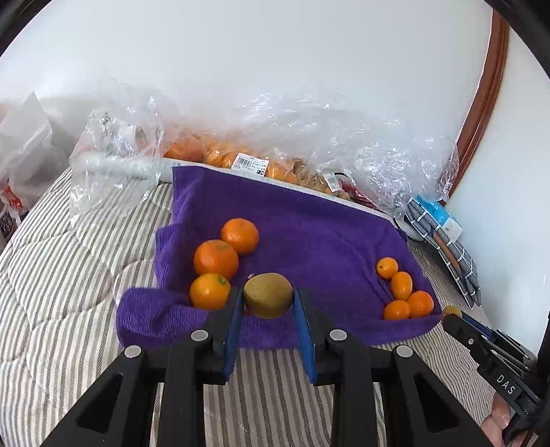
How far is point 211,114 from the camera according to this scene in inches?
14.65

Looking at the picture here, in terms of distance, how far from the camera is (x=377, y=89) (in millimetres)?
404

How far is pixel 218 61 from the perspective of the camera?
12.82 inches

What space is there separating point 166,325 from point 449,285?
507 millimetres

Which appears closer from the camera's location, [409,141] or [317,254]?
[317,254]

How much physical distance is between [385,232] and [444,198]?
0.154 m

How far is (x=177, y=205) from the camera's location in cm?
23.1

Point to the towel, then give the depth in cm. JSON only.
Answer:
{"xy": [307, 239], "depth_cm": 29.1}

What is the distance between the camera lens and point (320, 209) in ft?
1.089

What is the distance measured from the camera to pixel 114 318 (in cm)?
13.3

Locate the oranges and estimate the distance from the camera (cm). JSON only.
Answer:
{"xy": [216, 259], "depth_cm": 18.2}

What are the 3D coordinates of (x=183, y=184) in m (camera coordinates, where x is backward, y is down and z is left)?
(-0.253, -0.049, 0.110)

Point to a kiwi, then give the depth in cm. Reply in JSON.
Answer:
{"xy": [268, 295], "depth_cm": 11.0}

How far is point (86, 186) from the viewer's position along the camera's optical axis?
17.9cm

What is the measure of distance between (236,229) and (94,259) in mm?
152

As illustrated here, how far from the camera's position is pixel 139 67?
0.954 ft

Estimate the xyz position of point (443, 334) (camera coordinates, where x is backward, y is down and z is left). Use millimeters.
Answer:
(-239, 166, -266)

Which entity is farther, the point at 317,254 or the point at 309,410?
the point at 317,254

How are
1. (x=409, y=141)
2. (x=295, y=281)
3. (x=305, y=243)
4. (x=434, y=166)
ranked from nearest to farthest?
(x=295, y=281)
(x=305, y=243)
(x=434, y=166)
(x=409, y=141)

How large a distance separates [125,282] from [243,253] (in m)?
0.121
